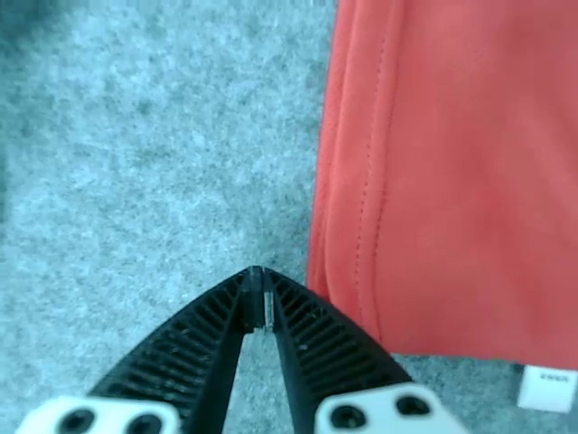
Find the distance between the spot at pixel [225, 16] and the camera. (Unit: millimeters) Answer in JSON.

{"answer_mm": 120}

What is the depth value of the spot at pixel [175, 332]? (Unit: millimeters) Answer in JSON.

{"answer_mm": 97}

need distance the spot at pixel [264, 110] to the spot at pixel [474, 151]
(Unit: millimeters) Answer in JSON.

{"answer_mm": 66}

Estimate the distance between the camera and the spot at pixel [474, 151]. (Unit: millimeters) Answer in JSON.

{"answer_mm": 127}

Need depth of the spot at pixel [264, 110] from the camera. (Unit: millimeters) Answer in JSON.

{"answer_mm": 123}

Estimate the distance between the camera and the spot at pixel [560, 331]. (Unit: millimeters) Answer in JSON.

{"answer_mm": 133}

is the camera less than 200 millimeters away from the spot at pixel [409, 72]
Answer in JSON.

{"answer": true}

